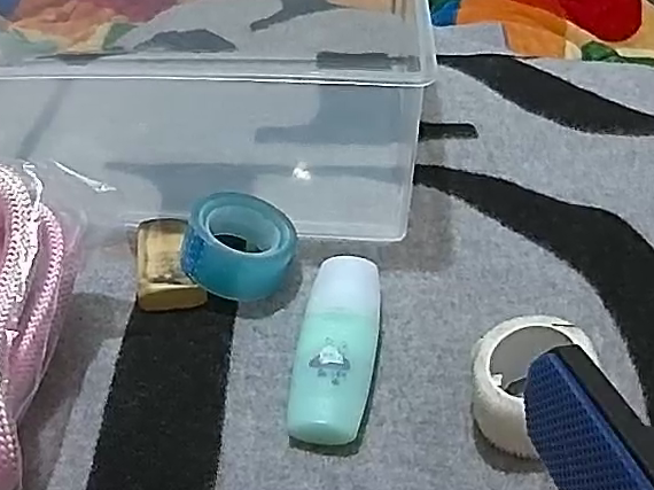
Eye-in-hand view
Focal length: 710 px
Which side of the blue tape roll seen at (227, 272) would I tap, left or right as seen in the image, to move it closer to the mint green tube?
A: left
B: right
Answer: A
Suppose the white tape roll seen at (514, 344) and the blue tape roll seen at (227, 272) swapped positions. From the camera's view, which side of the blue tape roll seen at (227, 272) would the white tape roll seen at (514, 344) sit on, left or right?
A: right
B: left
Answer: B
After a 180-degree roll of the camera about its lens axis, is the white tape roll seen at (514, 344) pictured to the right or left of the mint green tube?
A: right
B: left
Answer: B
